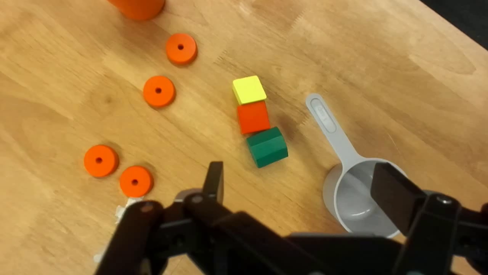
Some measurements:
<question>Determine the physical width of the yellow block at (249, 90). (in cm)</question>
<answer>Around 3.2 cm across.</answer>
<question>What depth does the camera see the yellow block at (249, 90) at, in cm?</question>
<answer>31.0 cm, roughly.</answer>
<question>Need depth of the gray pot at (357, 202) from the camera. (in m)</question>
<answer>Looks like 0.345 m.</answer>
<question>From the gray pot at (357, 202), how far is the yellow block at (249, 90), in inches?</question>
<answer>~7.5 in</answer>
